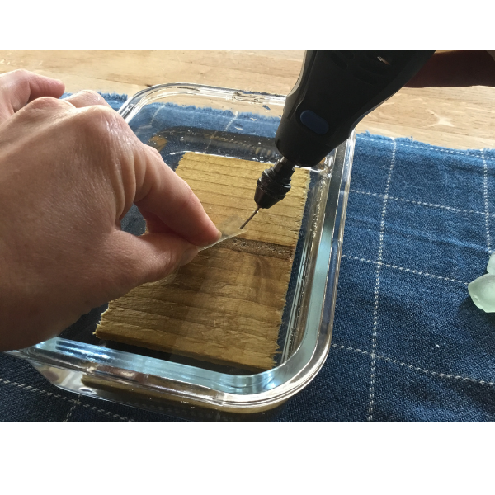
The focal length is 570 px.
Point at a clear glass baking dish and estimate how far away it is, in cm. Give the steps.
Location: (304, 294)
Opposite edges: (171, 413), (272, 96)
Apparent span = √((272 − 171)² + (413 − 96)²) = 333 px
Actual span ≈ 18.4 cm
Distance = focal length × actual span / apparent span = 570 × 18.4 / 333 = 31.5 cm
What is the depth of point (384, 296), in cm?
34.8
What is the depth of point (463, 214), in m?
0.384
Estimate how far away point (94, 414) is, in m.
0.309
